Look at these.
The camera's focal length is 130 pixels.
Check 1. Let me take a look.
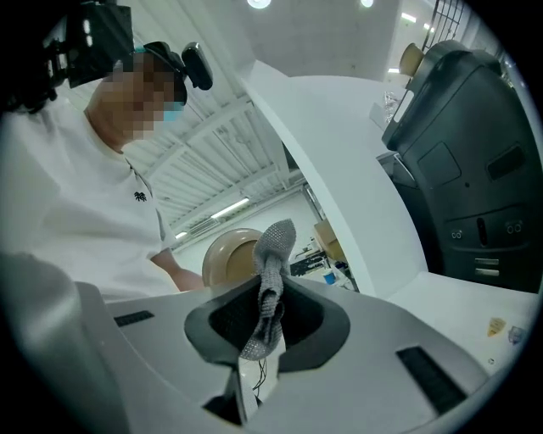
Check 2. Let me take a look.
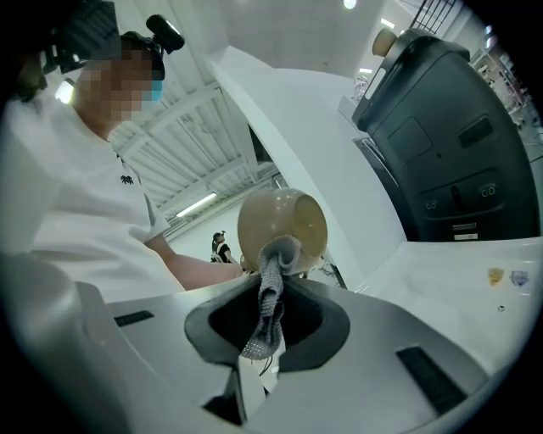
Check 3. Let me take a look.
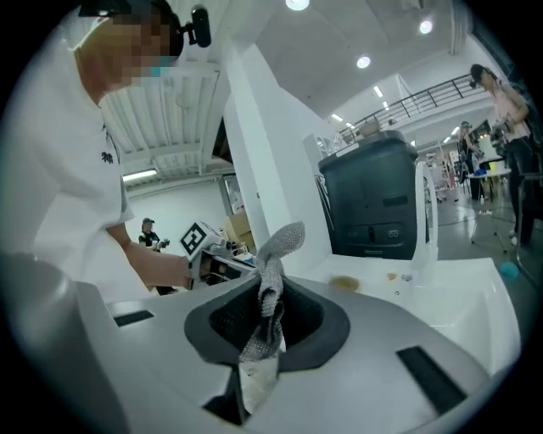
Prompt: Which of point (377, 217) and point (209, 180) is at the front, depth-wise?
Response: point (377, 217)

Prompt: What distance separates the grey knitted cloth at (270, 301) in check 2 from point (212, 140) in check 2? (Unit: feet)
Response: 7.8 feet

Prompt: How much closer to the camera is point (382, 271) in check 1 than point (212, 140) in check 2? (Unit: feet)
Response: 5.0 feet

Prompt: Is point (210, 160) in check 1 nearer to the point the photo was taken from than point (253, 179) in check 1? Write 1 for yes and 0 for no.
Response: 1

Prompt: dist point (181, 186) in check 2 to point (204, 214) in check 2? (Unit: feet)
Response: 3.4 feet

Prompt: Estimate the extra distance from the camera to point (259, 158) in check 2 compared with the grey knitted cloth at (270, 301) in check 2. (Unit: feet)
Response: 8.7 feet

